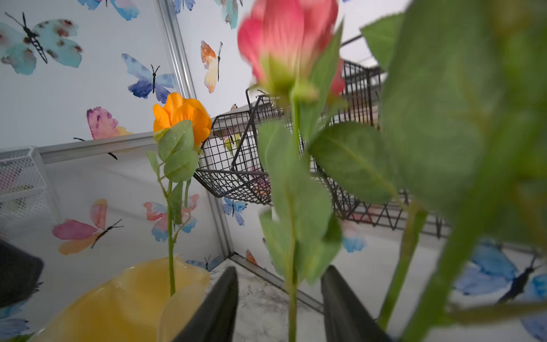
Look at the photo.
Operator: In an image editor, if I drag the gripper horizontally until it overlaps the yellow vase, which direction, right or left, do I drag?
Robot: Left.
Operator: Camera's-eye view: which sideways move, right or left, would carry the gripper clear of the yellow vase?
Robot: Right.
